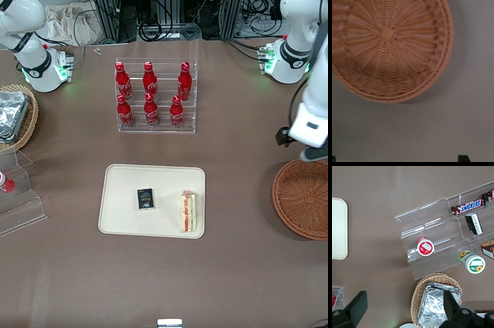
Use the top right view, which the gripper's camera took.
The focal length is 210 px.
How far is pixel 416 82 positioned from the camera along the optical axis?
18.51 inches

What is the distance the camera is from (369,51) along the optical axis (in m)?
0.504

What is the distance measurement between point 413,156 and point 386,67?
0.766 feet

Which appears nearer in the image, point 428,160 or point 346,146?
point 428,160

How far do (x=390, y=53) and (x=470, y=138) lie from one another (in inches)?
10.87

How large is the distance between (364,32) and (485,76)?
29.5 centimetres

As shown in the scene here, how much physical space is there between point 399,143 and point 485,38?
1.073 ft

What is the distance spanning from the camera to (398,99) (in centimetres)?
46.6

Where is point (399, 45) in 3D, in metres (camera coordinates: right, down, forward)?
(-0.030, -0.082, 0.487)

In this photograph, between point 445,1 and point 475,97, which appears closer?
point 445,1

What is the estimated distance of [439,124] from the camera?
20.01 inches

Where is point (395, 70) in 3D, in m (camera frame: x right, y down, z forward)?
(-0.040, -0.025, 0.497)

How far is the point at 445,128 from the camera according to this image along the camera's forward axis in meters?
0.507

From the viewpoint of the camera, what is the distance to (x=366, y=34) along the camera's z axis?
499mm

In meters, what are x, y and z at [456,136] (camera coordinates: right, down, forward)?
(0.103, 0.131, 0.504)

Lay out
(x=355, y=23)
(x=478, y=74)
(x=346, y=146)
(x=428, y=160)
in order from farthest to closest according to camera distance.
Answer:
(x=346, y=146)
(x=428, y=160)
(x=355, y=23)
(x=478, y=74)

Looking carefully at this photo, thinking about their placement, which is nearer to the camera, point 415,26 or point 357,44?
point 415,26

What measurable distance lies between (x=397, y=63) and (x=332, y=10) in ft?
0.602

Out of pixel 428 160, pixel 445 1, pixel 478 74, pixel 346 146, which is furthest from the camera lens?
pixel 346 146

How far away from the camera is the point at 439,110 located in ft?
1.647

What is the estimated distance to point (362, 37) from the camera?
0.502 m

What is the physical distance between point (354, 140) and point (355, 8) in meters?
0.333

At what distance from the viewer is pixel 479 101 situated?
1.567 ft
